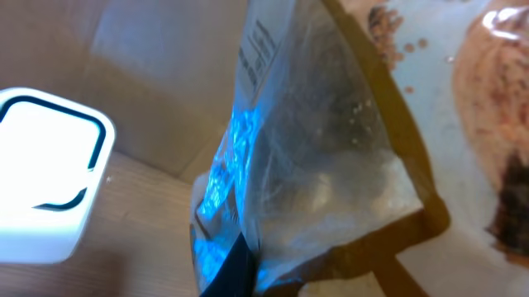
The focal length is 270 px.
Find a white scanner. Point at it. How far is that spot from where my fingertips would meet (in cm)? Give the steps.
Where the fingertips would meet: pixel (261, 245), depth: about 9.5 cm
White scanner: pixel (50, 172), depth: about 20.8 cm
Forward = object depth - fingertip depth = 20.8 - 9.5 = 11.3 cm
Right of the fingertips: about -16.6 cm
Down from the fingertips: about -1.5 cm
Distance = sqrt(forward^2 + right^2 + down^2) = sqrt(11.3^2 + (-16.6)^2 + (-1.5)^2) = 20.1 cm
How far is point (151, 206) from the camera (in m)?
0.32
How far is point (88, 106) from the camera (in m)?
0.30
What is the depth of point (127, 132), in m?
0.32
